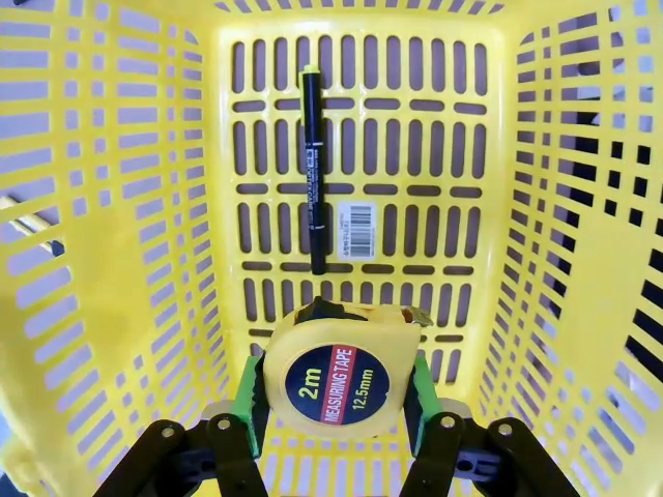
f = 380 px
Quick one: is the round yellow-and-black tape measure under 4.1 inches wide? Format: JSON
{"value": true}
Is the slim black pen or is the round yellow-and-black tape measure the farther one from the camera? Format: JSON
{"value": "slim black pen"}
